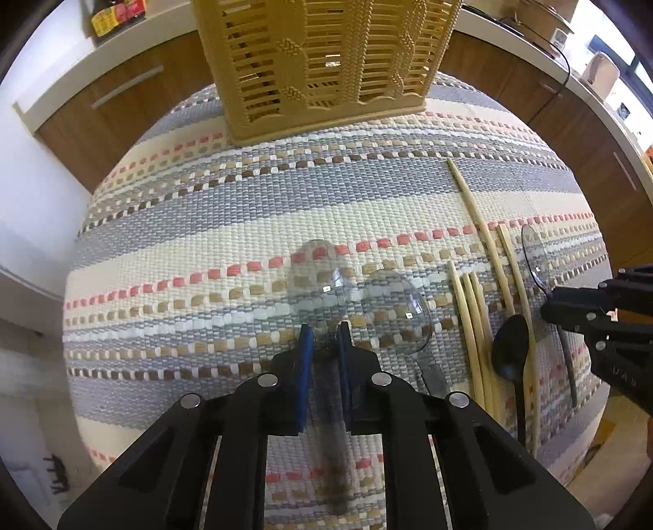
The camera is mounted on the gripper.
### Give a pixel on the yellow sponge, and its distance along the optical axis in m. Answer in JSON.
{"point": null, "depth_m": null}

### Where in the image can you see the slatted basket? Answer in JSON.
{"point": [322, 61]}

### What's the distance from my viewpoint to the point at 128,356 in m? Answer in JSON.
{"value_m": 0.12}

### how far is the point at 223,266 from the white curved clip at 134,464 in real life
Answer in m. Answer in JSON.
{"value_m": null}

